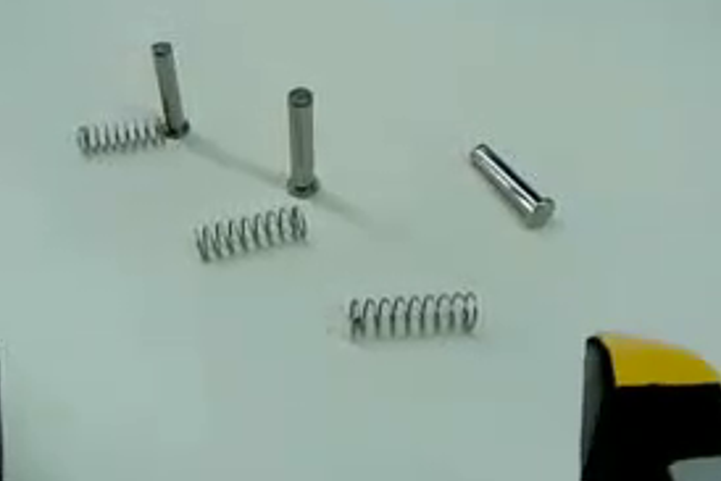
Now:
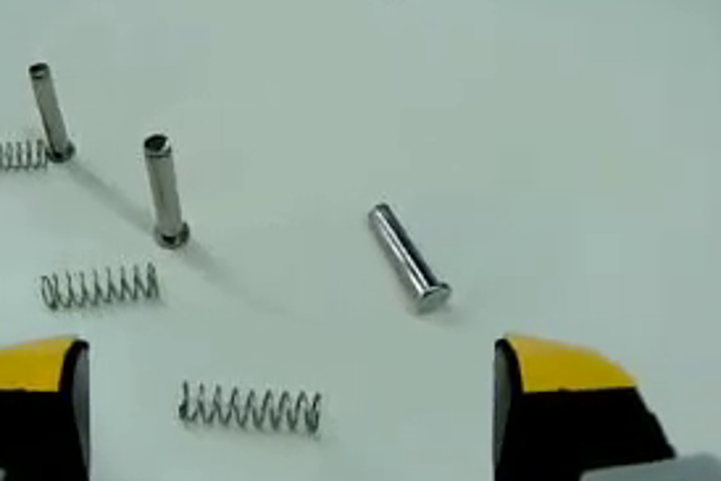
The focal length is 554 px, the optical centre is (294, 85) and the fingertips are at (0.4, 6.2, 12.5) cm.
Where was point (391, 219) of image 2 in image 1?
[491, 155]
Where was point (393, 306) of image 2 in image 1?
[506, 224]
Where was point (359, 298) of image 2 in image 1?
[475, 221]
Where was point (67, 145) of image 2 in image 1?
[182, 122]
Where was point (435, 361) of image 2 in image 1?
[552, 265]
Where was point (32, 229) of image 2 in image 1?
[166, 194]
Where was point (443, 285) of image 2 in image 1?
[547, 200]
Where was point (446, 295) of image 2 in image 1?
[551, 209]
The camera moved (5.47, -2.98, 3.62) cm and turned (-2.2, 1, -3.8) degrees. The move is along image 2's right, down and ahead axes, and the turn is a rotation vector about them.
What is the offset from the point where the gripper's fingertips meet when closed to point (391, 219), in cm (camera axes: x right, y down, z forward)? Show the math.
Match in image 1: (491, 155)
Lens distortion: too large to triangulate
Depth by eye: about 25.7 cm
Right of the camera: about 4.7 cm
Down from the camera: about 6.4 cm
Offset = (right, down, depth) - fingertips = (4.7, 6.4, 25.7) - (0.4, 6.2, 12.5) = (4.3, 0.2, 13.2) cm
Would the fingertips close on that exact spot? no
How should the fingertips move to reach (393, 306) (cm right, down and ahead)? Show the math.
Match in image 1: (506, 224)
Lens distortion: too large to triangulate
Depth by eye: about 22.4 cm
Right of the camera: about 4.3 cm
Down from the camera: about 9.6 cm
Offset = (right, down, depth) - fingertips = (4.3, 9.6, 22.4) - (0.4, 6.2, 12.5) = (3.9, 3.4, 9.9) cm
Would the fingertips close on that exact spot? no
